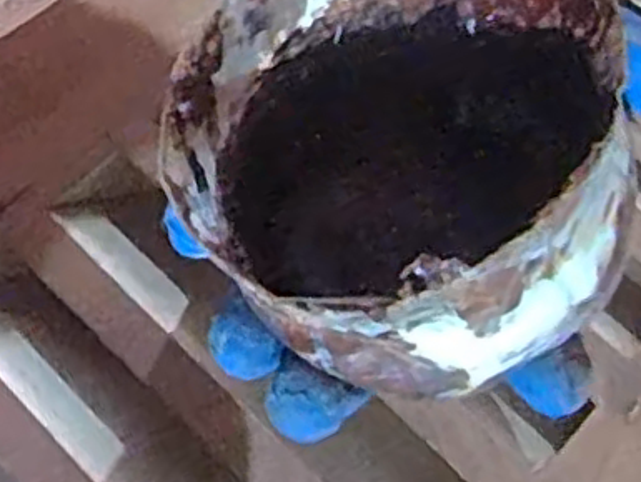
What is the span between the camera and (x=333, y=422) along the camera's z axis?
8.65 inches

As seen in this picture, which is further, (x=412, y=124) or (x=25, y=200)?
(x=25, y=200)

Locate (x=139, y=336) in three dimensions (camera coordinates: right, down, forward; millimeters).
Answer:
(-50, 26, 274)

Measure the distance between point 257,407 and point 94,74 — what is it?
0.124m

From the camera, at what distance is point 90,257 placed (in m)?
0.285

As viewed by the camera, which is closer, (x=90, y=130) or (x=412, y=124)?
(x=412, y=124)

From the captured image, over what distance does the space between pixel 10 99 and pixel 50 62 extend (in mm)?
18

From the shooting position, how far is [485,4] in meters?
0.212

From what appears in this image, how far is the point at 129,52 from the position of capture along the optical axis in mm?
315

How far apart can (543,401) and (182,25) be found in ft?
0.594

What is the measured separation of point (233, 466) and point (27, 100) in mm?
135

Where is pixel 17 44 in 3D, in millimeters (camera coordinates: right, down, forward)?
(-99, -65, 315)

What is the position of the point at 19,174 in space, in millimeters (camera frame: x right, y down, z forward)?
(-91, -21, 299)

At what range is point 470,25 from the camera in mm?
224

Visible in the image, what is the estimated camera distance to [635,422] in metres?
0.256

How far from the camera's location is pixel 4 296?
28.3cm

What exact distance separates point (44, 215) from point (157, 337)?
0.054 m

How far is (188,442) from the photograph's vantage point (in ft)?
0.863

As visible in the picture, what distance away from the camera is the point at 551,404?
0.691ft

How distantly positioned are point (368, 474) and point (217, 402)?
4.5cm
